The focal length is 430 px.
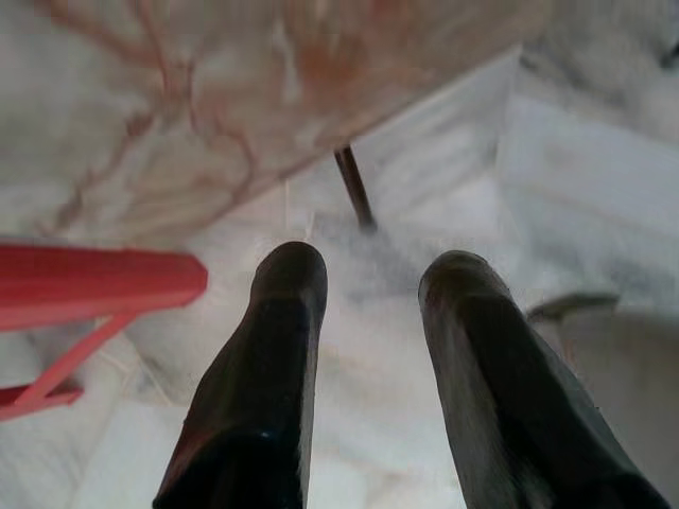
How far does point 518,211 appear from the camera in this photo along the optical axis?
61.8 cm

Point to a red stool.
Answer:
[96,287]

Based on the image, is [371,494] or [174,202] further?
[371,494]

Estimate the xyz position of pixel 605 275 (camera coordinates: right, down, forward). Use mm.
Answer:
(370, 26, 603)

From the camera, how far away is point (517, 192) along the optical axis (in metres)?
0.618

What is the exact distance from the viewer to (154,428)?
68.1cm

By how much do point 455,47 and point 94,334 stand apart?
53.5cm

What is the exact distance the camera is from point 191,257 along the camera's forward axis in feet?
2.173

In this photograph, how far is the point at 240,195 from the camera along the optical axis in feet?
1.264

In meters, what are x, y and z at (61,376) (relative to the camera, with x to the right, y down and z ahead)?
(-0.390, 0.166, 0.582)

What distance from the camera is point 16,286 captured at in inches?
15.15

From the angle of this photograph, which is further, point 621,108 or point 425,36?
point 621,108

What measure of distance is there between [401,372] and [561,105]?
17.79 inches

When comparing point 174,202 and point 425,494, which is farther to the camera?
point 425,494

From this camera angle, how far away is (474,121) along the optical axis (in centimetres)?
62.5

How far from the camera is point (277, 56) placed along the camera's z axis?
231 mm

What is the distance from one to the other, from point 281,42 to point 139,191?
0.143 meters

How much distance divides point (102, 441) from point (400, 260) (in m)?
0.568
